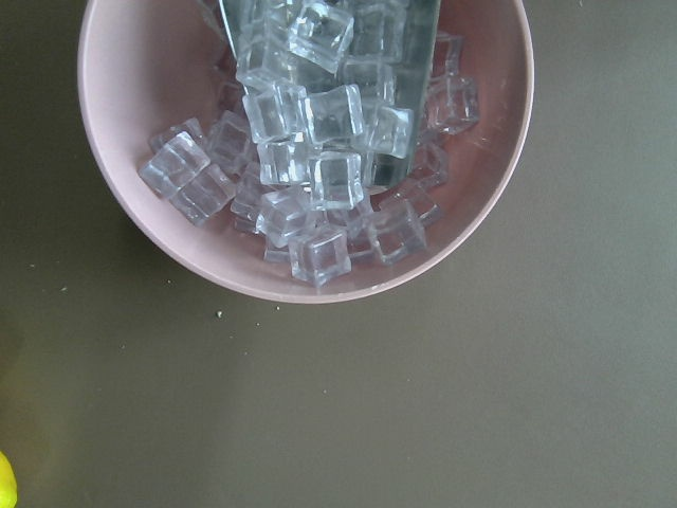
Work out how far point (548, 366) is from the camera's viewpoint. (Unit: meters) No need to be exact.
Point (548, 366) sits about 0.32 m away.
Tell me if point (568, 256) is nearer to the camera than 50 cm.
Yes.
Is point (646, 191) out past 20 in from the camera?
No.
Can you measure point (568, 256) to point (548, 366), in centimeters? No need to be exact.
About 7 cm.
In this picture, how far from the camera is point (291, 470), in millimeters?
318 mm from the camera.
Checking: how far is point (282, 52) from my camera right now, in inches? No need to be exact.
9 in, roughly.
